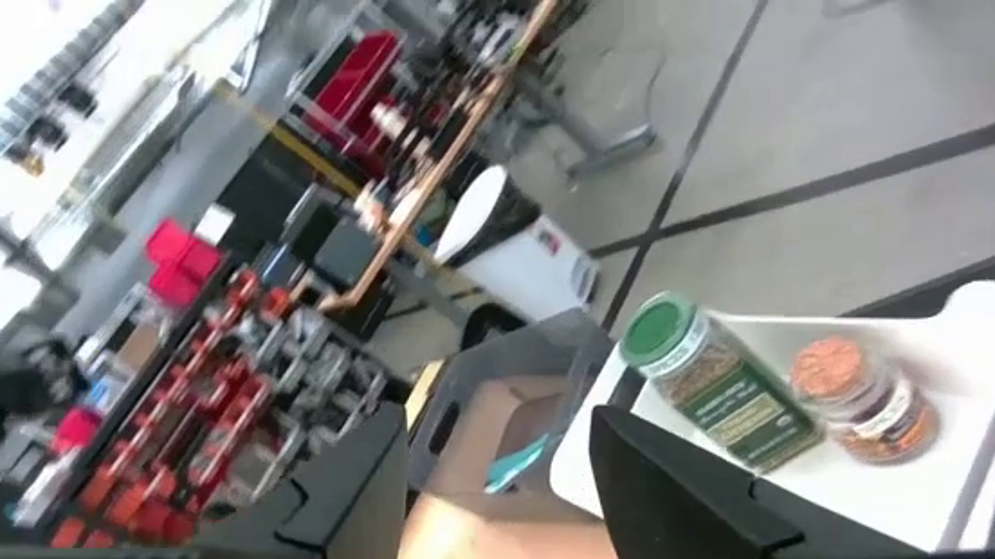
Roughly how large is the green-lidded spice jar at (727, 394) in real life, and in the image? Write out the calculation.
Actual span ≈ 11.1 cm
Opposite edges: (640, 310), (792, 456)
Span in the image = √((792 − 640)² + (456 − 310)²) = 211 px
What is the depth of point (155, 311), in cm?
210.0
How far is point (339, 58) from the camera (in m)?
4.946
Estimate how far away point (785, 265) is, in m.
1.591
